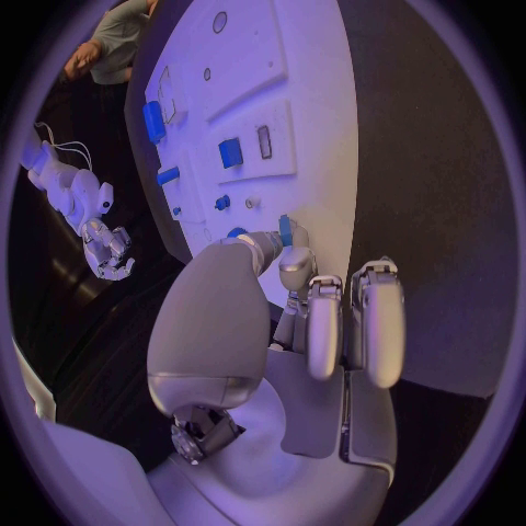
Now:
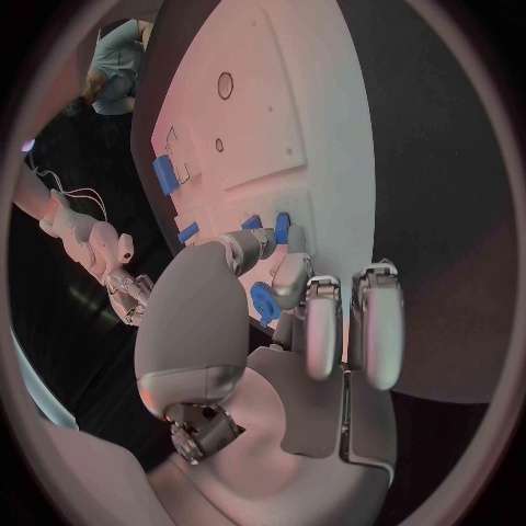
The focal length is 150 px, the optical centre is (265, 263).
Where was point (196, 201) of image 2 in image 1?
[180, 144]
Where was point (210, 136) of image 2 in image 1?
[200, 68]
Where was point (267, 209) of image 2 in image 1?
[247, 128]
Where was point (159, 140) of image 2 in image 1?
[152, 89]
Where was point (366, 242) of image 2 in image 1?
[353, 154]
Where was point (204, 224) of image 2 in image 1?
[185, 166]
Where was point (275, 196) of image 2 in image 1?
[255, 111]
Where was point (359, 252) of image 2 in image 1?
[346, 167]
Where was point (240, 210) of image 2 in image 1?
[220, 138]
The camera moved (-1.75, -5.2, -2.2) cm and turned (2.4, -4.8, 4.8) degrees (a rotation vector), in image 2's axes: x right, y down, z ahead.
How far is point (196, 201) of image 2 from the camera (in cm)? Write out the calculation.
Match in image 1: (180, 144)
Lens distortion: too large to triangulate
Estimated depth ≈ 23.3 cm
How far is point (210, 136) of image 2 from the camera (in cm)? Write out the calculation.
Match in image 1: (200, 68)
Lens distortion: too large to triangulate
Estimated depth ≈ 13.9 cm
